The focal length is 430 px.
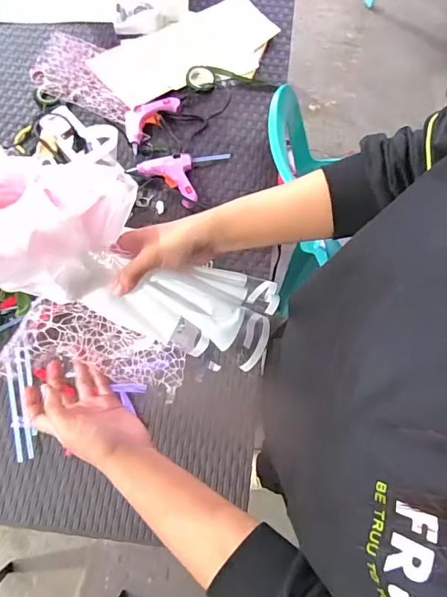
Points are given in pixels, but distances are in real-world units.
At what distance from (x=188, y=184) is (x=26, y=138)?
1.109ft

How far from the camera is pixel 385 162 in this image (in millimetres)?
392

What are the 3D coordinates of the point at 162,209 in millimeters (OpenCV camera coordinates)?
(-115, -165, 805)

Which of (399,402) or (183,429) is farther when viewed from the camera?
(183,429)

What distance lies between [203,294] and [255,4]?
0.81 metres

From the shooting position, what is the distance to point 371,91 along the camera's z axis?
177.4cm

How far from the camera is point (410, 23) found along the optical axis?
1.88 metres

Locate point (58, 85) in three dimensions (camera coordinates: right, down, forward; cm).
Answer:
(-33.2, -42.7, 86.7)

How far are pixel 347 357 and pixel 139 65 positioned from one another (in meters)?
0.85

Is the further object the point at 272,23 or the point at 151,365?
the point at 272,23

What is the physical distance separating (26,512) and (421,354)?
2.146 ft

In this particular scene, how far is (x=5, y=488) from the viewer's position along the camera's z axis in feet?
2.18

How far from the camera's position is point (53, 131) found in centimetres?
81.0

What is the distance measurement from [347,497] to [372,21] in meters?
2.15

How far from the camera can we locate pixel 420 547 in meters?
0.20

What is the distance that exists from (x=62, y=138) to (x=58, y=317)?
481 millimetres

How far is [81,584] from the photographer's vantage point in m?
1.28

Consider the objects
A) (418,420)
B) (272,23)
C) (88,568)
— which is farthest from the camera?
(88,568)

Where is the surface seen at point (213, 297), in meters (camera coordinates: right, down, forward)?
(-0.011, -0.001, 0.452)

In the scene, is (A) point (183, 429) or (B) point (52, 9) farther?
(B) point (52, 9)

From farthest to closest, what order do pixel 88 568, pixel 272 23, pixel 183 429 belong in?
pixel 88 568
pixel 272 23
pixel 183 429

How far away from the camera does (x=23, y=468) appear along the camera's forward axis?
0.68m

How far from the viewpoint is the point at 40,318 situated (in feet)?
1.49
